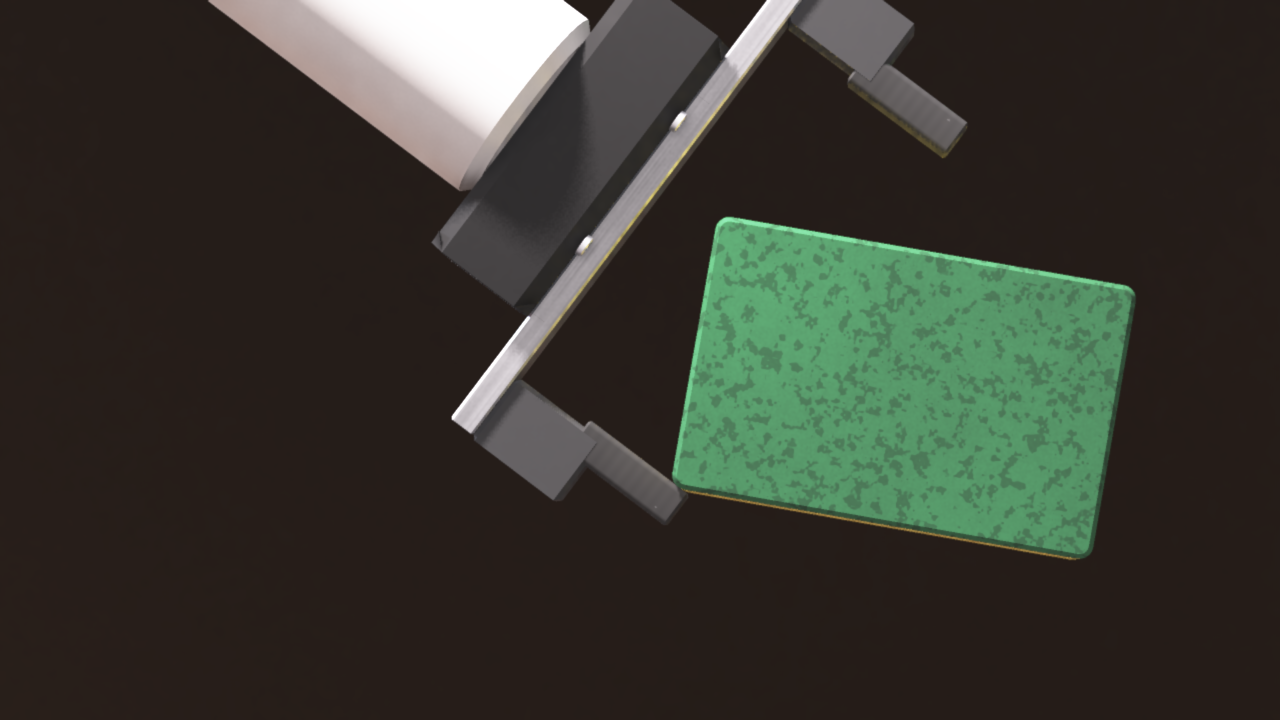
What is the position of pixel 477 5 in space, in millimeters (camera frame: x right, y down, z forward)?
(-35, -77, 1074)

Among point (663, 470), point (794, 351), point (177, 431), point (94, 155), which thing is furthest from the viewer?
point (663, 470)

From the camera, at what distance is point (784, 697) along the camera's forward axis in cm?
168.9

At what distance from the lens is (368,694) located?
5.201 ft

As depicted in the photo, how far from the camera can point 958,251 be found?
56.09 inches

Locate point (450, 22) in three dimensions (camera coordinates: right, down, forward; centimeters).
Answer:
(-4.1, -7.3, 107.2)

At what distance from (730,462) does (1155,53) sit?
0.324 m

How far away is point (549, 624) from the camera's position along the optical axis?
5.174ft

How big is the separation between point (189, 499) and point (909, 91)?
40.1 cm

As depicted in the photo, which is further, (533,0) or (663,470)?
(663,470)

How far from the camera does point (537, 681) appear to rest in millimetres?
1615

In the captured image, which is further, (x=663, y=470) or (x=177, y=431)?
(x=663, y=470)

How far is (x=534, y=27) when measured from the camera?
1.075m

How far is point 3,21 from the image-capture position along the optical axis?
1.171 m

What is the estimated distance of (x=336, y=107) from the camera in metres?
1.251

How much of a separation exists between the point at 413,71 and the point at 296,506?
393 mm

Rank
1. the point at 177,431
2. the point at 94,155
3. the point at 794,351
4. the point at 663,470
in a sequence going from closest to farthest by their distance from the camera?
the point at 794,351 < the point at 94,155 < the point at 177,431 < the point at 663,470

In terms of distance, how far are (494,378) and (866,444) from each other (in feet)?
0.272

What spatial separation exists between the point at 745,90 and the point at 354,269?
0.385 feet

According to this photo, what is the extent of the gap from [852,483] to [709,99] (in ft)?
0.296

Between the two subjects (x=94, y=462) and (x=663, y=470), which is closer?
(x=94, y=462)

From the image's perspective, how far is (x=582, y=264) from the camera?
1.083 m

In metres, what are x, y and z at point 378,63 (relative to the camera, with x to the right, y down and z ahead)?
(-0.057, -0.064, 1.075)
